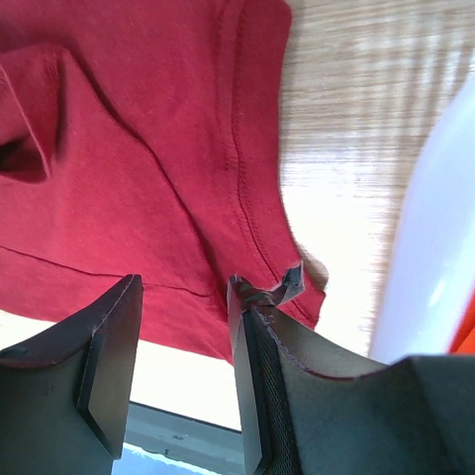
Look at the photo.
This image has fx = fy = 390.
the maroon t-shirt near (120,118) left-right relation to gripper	Left
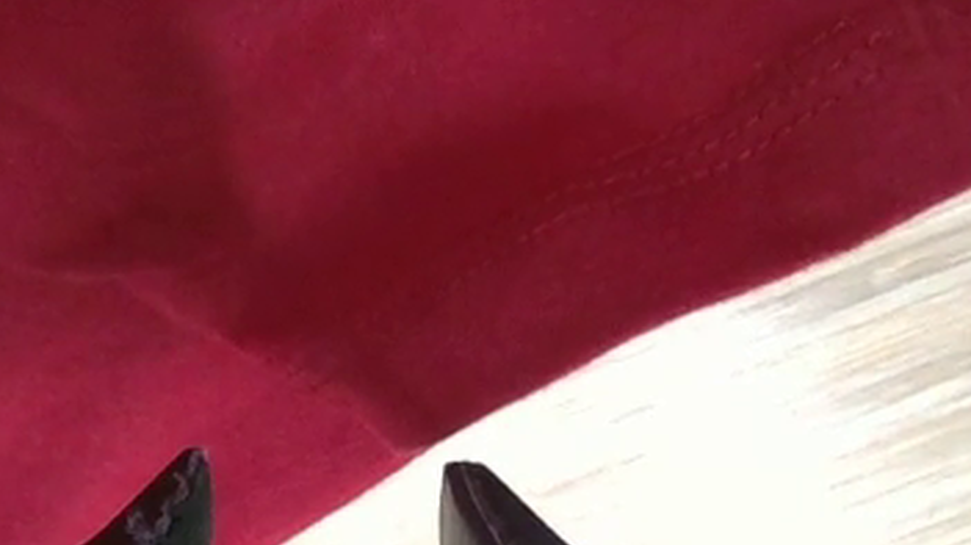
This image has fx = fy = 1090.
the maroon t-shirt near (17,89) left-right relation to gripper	Left
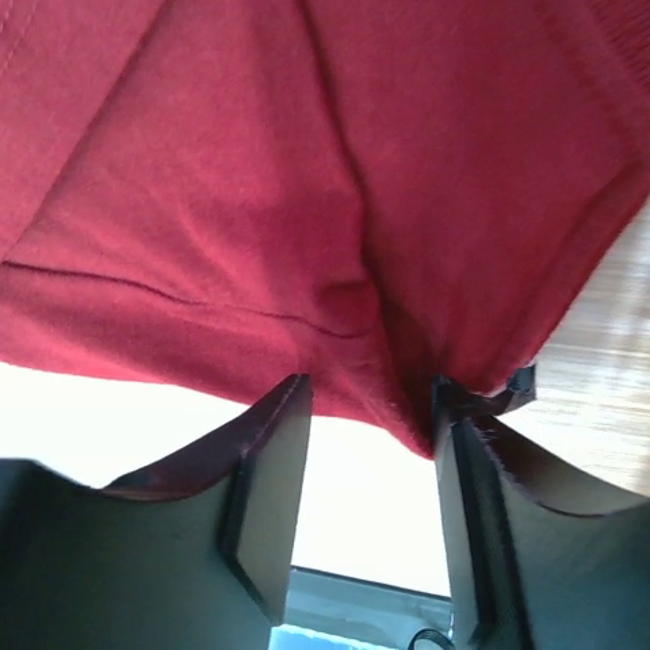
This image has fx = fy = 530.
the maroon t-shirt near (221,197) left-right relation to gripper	Left
